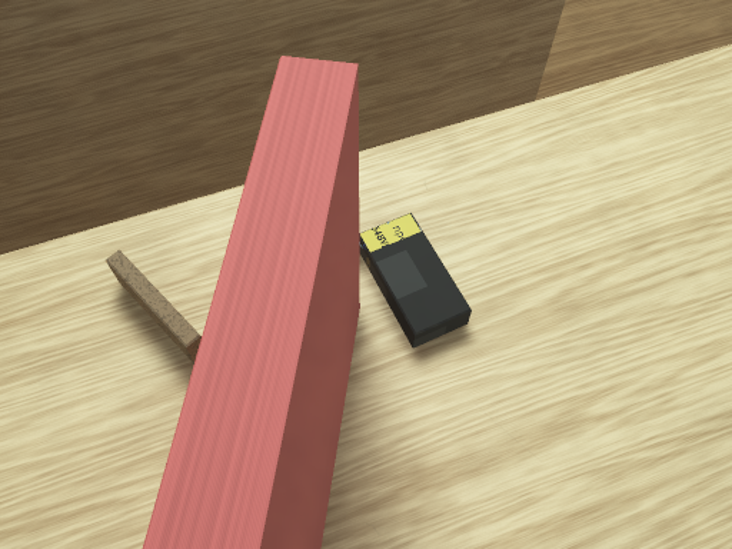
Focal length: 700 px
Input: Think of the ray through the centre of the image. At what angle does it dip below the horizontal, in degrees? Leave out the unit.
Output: 61
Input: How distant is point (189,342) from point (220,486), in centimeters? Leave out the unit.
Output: 16.3
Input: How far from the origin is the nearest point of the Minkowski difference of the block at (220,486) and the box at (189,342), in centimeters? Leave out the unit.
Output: 4.1
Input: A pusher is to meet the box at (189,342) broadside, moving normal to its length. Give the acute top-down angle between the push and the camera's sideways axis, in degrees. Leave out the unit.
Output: 45
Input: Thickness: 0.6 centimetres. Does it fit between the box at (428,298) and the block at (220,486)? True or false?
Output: true
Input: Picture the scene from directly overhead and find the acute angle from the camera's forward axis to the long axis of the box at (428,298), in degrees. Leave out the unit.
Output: 26
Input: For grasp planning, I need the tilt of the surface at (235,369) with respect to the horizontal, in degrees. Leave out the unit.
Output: 0
